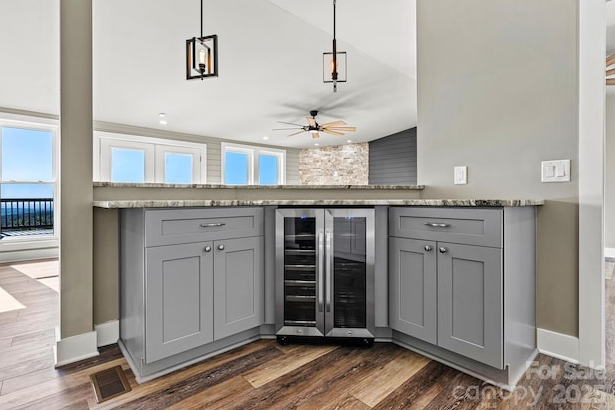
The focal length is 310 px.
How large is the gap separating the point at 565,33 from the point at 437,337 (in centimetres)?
191

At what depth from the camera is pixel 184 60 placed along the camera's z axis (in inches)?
161

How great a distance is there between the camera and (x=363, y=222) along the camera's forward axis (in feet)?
6.42

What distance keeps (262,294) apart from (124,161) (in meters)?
5.54

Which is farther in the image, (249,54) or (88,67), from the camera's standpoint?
(249,54)

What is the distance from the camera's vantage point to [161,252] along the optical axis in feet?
5.27

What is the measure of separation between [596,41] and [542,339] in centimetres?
174

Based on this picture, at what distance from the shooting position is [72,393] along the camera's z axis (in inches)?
59.4

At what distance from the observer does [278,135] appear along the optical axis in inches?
304

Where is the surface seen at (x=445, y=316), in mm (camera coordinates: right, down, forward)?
(761, 615, 1701)

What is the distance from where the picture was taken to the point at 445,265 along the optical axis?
5.58 ft

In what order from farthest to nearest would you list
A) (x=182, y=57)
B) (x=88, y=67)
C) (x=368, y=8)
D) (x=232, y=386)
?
(x=182, y=57), (x=368, y=8), (x=88, y=67), (x=232, y=386)

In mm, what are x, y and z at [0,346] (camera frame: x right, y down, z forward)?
(-1967, 907, 1989)

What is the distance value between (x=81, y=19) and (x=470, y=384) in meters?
2.97

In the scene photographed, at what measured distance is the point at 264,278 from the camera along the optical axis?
2.02 m

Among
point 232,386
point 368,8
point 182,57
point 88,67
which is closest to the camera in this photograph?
point 232,386

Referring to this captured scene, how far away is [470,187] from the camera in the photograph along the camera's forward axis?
2222mm

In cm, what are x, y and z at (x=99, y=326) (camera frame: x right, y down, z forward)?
(-134, 78, 199)

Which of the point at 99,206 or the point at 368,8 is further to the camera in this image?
the point at 368,8

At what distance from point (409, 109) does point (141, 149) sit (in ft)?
19.0

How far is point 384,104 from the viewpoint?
6417 mm

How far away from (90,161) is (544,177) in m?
2.77
